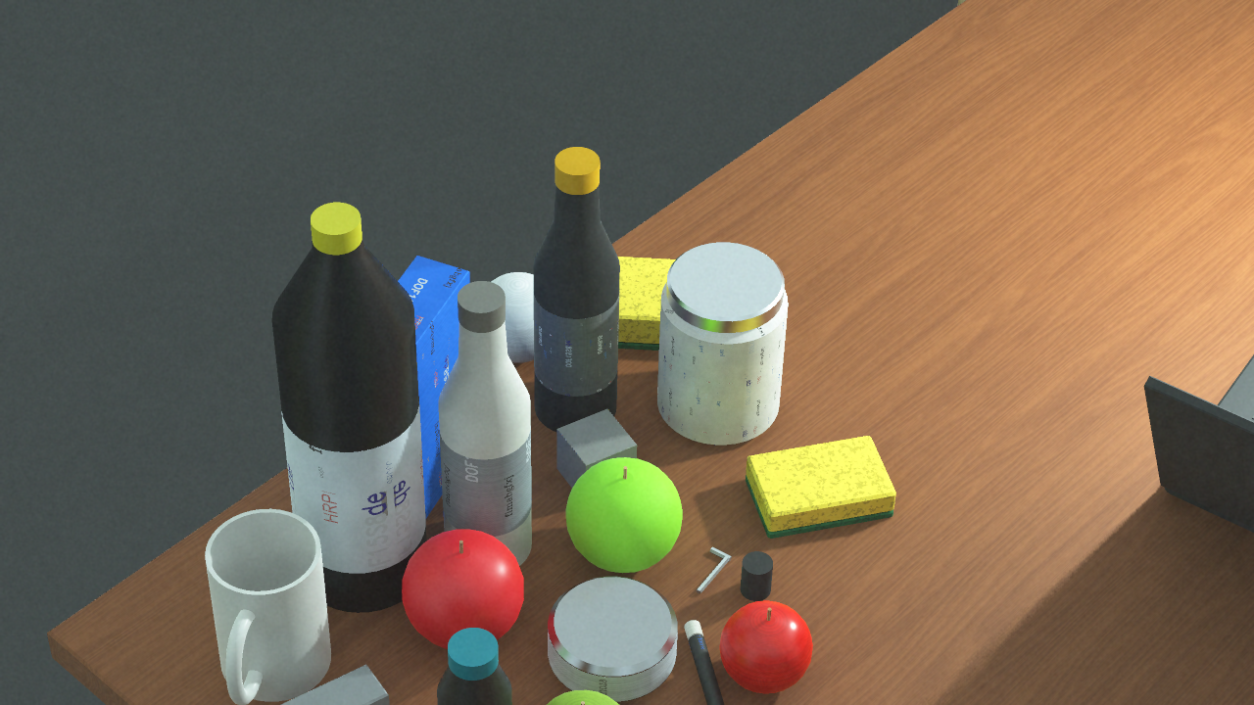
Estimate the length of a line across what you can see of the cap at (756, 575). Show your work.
Physical span ≈ 3.3 cm
Edges: (754, 600), (758, 552)
Span in the image = √((758 − 754)² + (600 − 552)²) = 48 px
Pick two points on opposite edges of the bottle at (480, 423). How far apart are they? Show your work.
Physical span ≈ 5.9 cm
Edges: (439, 424), (530, 423)
Span in the image = √((530 − 439)² + (424 − 423)²) = 91 px
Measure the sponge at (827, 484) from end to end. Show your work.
Physical span ≈ 9.6 cm
Edges: (752, 498), (886, 474)
Span in the image = √((886 − 752)² + (498 − 474)²) = 136 px
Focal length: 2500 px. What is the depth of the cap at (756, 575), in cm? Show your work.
Distance = focal length × physical span / span in the image = 2500 × 3.3 / 48 = 171.9 cm
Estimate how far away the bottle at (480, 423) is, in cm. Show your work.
Distance = focal length × physical span / span in the image = 2500 × 5.9 / 91 = 162.1 cm
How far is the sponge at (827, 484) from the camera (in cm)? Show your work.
Distance = focal length × physical span / span in the image = 2500 × 9.6 / 136 = 176.5 cm
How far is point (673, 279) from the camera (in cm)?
173.9
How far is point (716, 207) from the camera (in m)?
1.990
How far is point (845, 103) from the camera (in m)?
2.090
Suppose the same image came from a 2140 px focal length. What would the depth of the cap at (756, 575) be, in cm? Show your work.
Distance = focal length × physical span / span in the image = 2140 × 3.3 / 48 = 147.1 cm
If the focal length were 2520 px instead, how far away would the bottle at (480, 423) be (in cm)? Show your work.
Distance = focal length × physical span / span in the image = 2520 × 5.9 / 91 = 163.4 cm
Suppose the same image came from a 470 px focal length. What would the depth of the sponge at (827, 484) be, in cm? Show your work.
Distance = focal length × physical span / span in the image = 470 × 9.6 / 136 = 33.2 cm
